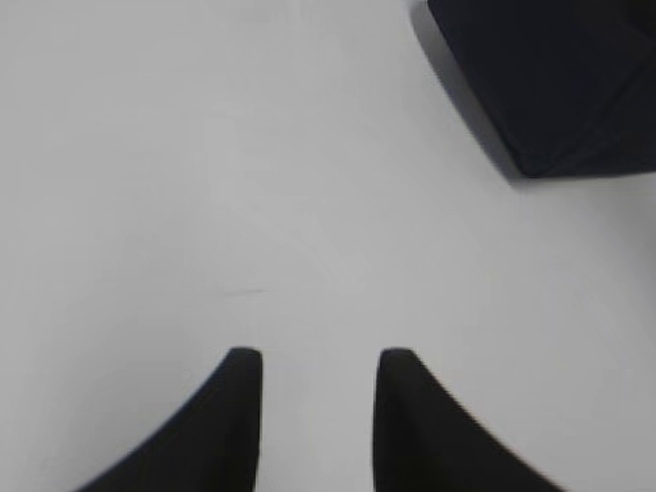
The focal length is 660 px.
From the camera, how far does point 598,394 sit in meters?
0.397

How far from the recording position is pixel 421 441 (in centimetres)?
8.6

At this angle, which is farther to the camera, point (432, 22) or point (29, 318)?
point (432, 22)

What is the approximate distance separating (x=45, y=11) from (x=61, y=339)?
36.7cm

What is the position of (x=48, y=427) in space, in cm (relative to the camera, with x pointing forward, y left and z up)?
(38.6, 16.2, -10.5)

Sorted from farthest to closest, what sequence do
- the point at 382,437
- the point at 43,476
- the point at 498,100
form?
the point at 498,100 → the point at 43,476 → the point at 382,437

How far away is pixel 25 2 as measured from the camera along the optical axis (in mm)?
640

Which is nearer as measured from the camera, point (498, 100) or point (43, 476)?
point (43, 476)

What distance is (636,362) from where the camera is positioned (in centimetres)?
41.0

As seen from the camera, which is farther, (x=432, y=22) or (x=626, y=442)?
(x=432, y=22)

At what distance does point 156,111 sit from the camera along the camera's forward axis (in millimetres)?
545

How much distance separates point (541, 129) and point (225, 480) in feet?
1.464

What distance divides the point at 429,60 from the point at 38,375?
1.313 ft

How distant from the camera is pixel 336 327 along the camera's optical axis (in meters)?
0.424

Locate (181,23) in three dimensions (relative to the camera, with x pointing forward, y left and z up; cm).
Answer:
(61.8, 13.6, 20.8)

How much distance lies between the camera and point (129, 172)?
0.505m

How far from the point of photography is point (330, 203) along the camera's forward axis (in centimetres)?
48.6

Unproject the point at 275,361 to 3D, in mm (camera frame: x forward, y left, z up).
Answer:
(410, 33, -71)

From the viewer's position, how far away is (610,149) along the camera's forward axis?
18.88 inches

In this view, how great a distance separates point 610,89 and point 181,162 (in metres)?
0.305

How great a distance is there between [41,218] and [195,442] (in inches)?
17.37

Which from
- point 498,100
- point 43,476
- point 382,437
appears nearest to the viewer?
point 382,437

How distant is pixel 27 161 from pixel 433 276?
0.321 m
